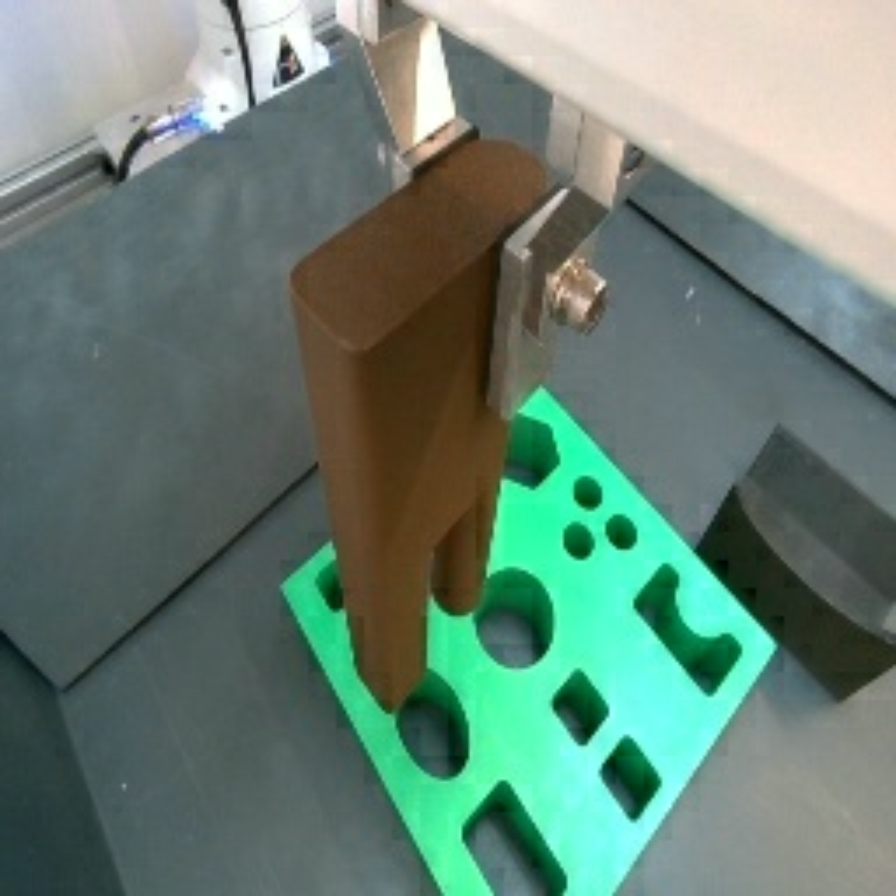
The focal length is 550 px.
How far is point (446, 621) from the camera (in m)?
0.357
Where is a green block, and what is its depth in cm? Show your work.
Pixel: (645, 659)
Edges: (384, 782), (692, 556)
Span in the image = √((692 − 384)² + (782 − 556)²) = 382 px
Actual span ≈ 23.1 cm
Depth = focal length × actual span ÷ span in the image = 550 × 23.1 ÷ 382 = 33.3 cm
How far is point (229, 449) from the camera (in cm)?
42.9
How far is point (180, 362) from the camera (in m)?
0.405
